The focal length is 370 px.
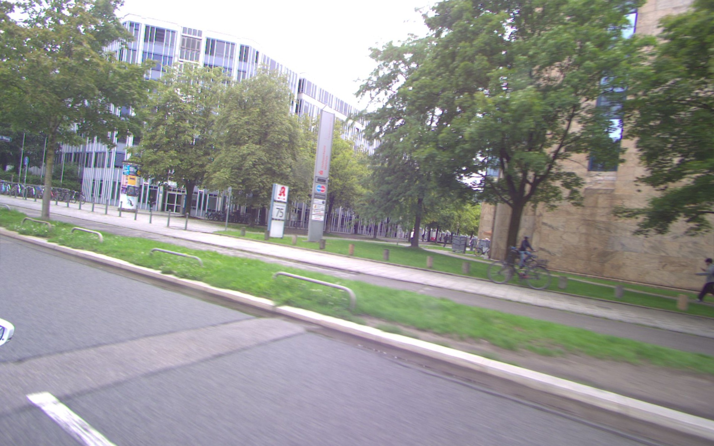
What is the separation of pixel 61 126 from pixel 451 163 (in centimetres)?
1367

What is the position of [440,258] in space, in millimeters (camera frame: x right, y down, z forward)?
(4450, 1344, 20072)

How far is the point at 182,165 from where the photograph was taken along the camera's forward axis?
32.4 meters

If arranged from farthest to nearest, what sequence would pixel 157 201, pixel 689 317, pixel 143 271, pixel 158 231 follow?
pixel 157 201 > pixel 158 231 > pixel 689 317 > pixel 143 271

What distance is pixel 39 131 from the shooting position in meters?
14.8

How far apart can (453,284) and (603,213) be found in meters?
15.9

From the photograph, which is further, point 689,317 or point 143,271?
point 689,317

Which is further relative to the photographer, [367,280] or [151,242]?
[151,242]

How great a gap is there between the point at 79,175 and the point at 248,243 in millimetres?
50675

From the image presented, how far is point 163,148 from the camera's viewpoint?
103 ft

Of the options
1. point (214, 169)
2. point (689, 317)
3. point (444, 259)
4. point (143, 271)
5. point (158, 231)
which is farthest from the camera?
point (214, 169)

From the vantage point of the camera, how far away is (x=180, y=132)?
3548 centimetres

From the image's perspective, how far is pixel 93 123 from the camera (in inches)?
523

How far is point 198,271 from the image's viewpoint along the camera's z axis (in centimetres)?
747

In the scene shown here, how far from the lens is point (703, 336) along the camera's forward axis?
7.50m

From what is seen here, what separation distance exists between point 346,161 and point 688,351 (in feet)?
103

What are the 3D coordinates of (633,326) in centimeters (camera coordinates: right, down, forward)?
(573, 189, 766)

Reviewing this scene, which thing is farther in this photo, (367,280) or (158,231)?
(158,231)

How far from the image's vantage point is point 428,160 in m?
13.9

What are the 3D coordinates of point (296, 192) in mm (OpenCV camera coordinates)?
(-4894, -3060, 28772)

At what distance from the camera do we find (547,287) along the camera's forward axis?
11.3m

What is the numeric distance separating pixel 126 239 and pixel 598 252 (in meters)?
23.4

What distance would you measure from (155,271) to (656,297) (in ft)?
53.8
